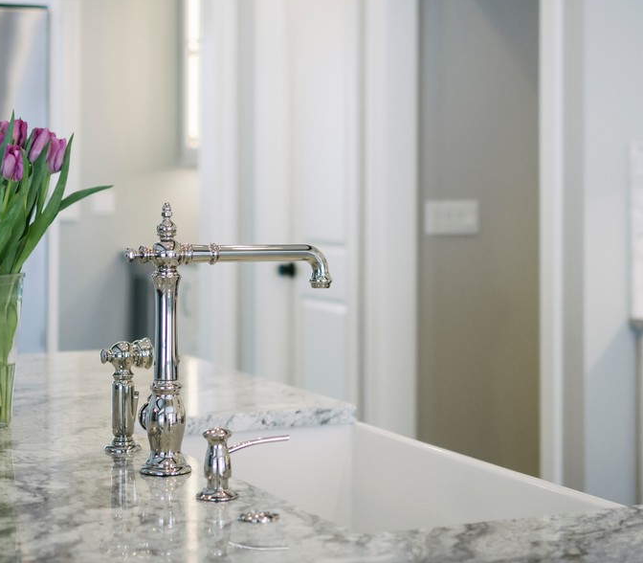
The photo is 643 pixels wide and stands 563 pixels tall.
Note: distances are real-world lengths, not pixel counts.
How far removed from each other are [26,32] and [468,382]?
1922 mm

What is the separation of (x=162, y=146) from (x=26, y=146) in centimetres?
414

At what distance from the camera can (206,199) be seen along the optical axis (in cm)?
418

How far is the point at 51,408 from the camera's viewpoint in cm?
163

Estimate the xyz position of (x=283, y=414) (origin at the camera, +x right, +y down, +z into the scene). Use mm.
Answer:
(-59, 208, 1652)

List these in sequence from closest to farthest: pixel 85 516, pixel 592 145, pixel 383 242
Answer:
pixel 85 516
pixel 592 145
pixel 383 242

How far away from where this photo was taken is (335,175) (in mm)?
3830

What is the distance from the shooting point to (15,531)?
0.97 m

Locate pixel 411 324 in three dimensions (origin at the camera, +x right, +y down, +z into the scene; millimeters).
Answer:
(309, 146, 3583)

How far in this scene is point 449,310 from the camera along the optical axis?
374 cm

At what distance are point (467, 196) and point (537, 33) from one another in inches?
26.7

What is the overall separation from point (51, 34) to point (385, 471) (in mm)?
2114

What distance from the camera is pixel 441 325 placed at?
147 inches

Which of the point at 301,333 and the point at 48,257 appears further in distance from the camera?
the point at 301,333

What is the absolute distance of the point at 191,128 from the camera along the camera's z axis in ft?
17.8

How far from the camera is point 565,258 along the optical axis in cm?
289

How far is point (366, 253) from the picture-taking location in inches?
142

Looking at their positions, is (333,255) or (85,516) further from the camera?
(333,255)

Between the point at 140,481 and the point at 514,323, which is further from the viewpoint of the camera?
the point at 514,323

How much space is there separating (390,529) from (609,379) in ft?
4.69

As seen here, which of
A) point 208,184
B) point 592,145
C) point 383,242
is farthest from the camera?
point 208,184

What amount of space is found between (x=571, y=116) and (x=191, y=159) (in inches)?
114

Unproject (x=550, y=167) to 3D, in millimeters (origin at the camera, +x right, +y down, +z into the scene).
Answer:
(639, -319, 2908)
